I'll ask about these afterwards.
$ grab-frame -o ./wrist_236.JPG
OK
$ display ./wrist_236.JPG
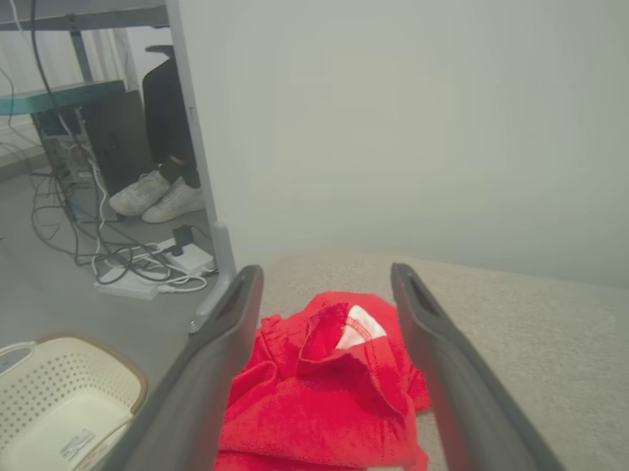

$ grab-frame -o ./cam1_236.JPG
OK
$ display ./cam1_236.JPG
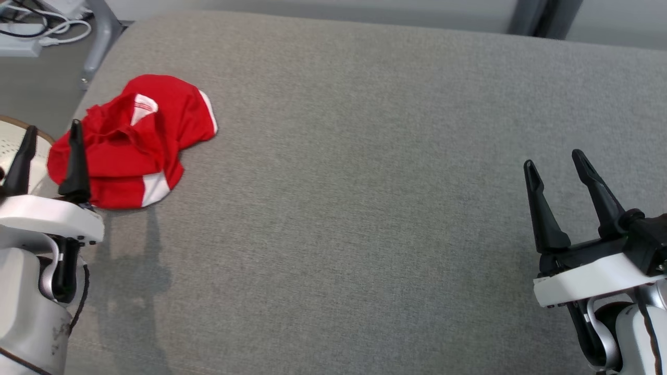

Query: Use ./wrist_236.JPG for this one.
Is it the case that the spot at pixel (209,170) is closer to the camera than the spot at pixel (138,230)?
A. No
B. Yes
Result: B
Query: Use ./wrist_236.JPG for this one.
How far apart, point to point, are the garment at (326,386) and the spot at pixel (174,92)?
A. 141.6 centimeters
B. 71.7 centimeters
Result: A
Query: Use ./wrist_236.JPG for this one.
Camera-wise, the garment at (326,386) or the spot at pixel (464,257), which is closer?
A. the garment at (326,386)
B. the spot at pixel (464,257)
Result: A
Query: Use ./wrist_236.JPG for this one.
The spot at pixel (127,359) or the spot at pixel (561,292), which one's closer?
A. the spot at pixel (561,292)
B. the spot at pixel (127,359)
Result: A
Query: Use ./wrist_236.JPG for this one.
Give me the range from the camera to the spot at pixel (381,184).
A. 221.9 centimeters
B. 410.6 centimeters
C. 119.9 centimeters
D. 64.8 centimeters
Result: D
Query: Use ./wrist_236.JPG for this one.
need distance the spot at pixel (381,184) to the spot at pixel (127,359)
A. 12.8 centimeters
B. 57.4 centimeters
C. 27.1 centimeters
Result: B
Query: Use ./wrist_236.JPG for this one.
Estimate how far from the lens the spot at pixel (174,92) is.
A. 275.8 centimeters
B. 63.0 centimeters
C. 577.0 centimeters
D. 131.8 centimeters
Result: D
